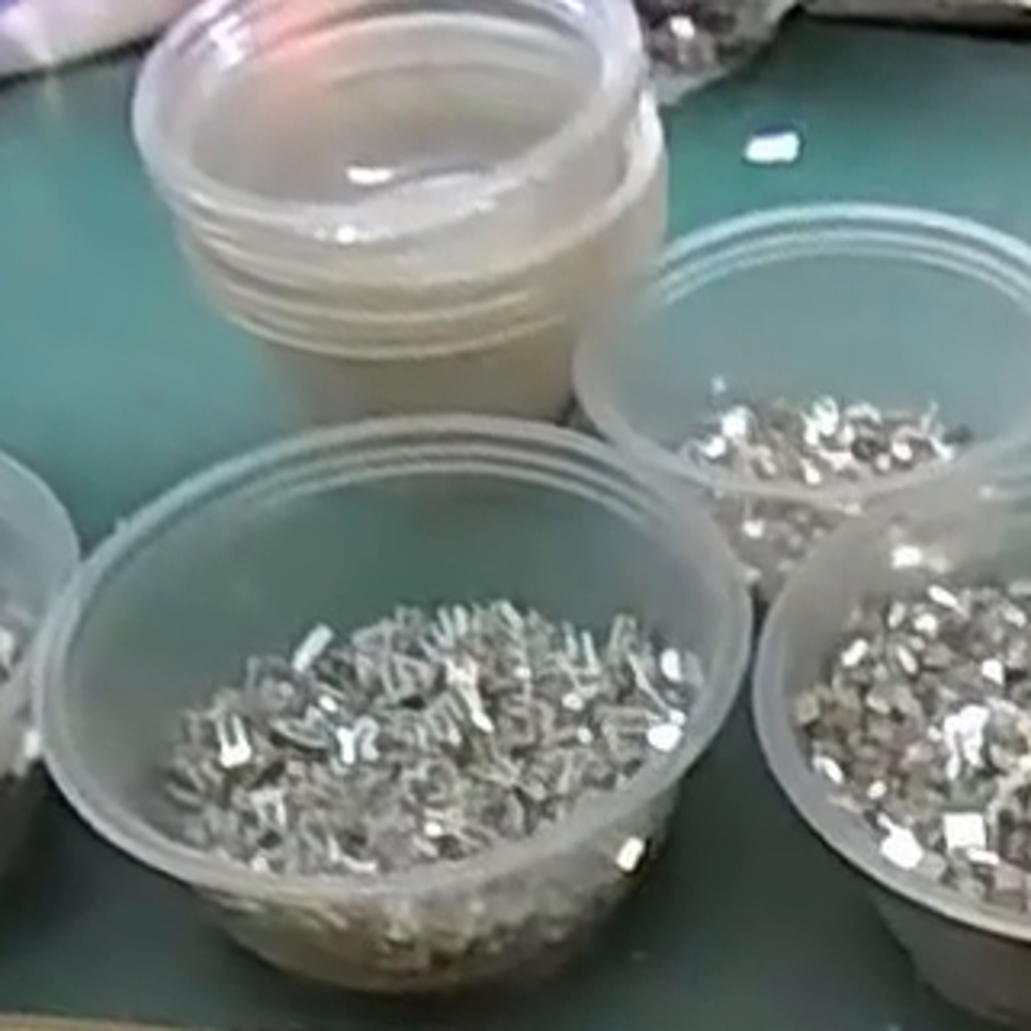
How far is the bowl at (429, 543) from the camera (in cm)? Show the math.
Edge pixels: (32, 674), (745, 674)
Physical size ≈ 14.6 cm
Size in pixels = 745 - 32 = 713 px
Focal length ≈ 2170 px
Depth = focal length · physical size / size in pixels = 2170 · 14.6 / 713 = 44.4 cm
